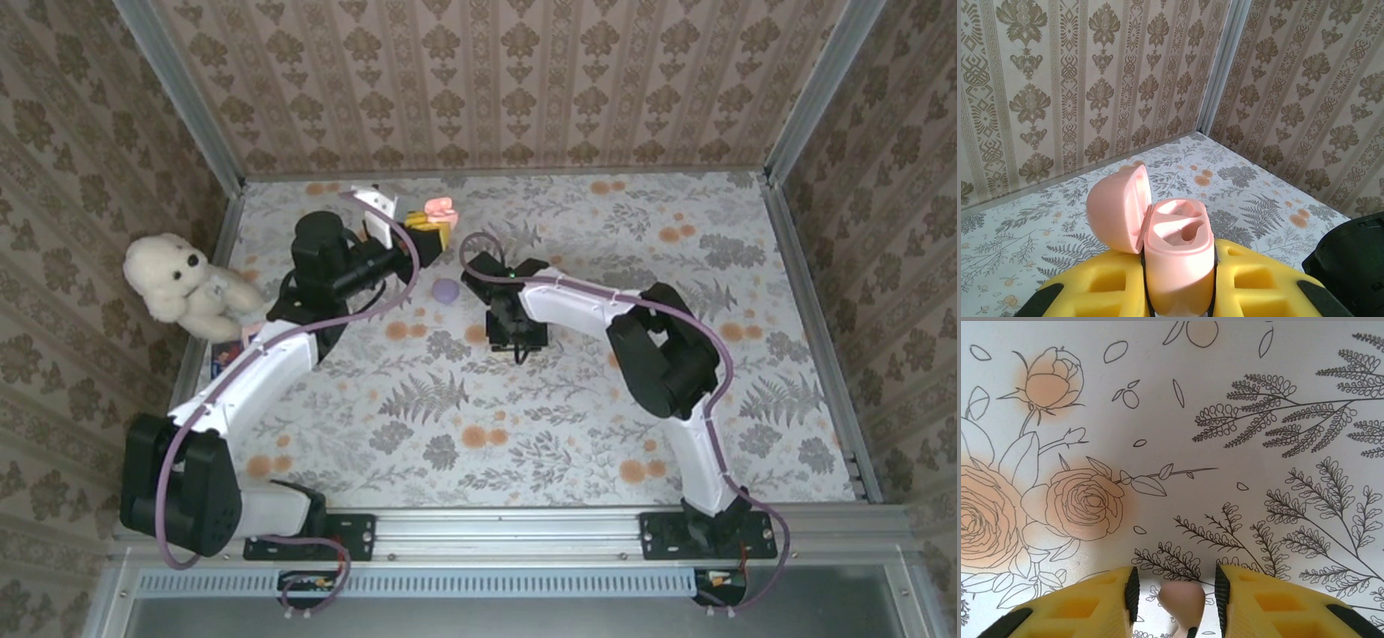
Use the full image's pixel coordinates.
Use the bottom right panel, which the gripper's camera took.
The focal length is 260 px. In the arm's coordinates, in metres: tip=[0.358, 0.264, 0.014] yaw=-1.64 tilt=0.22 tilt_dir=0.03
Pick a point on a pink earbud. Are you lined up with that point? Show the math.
Pink earbud: pixel (1183, 600)
Where the gripper would land: (1177, 577)
Gap right in the picture ≈ 0.001 m
Gap up in the picture ≈ -0.006 m
Picture right, in the arm's axes = (cos(yaw), sin(yaw)) = (cos(-1.64), sin(-1.64)) = (-0.069, -0.998)
Picture up, in the arm's axes = (-sin(yaw), cos(yaw)) = (0.998, -0.069)
Move = gap right · picture right + gap up · picture up = 0.001 · (-0.069, -0.998) + (-0.006) · (0.998, -0.069) = (-0.006, -0.001) m
Target = tip + move = (0.358, 0.264) + (-0.006, -0.001) = (0.352, 0.263) m
Distance to move = √((-0.006)² + (-0.001)²) = 0.006 m
Lined up (within 0.02 m)? 0.006 < 0.02, so yes
